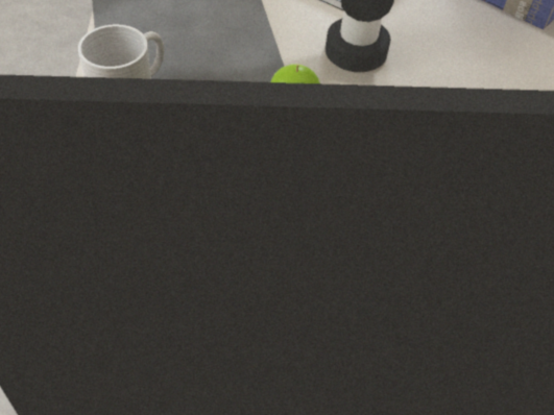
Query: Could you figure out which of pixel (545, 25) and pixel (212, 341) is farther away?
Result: pixel (545, 25)
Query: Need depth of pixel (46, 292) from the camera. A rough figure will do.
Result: 0.54 m
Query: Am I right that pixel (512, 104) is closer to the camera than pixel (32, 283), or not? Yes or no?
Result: yes
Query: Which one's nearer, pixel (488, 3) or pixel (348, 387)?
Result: pixel (348, 387)
